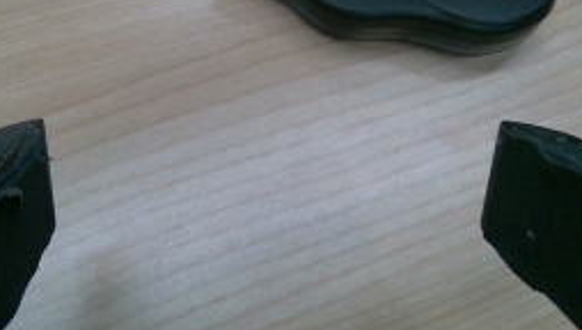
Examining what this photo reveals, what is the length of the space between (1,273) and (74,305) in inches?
1.78

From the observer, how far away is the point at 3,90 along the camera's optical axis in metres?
0.134

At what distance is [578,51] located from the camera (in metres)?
0.169

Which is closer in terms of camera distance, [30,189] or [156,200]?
[30,189]

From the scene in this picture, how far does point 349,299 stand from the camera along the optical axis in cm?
12.5

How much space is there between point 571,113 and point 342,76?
0.067 m

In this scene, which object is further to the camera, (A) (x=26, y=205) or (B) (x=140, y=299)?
(B) (x=140, y=299)

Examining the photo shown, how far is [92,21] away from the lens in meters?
0.148

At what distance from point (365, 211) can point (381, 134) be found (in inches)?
0.96

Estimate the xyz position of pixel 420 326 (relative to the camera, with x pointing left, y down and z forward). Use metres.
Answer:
(-0.030, 0.038, 0.125)

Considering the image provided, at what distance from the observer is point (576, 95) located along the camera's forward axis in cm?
16.1

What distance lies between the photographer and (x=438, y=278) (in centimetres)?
13.1

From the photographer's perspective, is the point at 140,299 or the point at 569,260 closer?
the point at 569,260

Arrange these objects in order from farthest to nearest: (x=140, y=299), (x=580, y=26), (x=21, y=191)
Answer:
(x=580, y=26) > (x=140, y=299) > (x=21, y=191)

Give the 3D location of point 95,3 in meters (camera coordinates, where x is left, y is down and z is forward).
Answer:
(0.063, -0.052, 0.151)

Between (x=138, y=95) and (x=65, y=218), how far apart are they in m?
0.041

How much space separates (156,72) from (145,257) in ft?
0.183

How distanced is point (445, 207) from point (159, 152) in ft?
0.255

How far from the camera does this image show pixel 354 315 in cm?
12.4

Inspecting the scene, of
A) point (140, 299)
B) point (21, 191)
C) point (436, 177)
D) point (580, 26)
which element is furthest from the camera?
point (580, 26)

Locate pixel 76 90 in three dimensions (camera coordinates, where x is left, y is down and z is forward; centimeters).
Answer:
(6.2, -2.2, 13.7)

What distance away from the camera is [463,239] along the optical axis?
0.136m

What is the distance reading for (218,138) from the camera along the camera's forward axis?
0.452ft
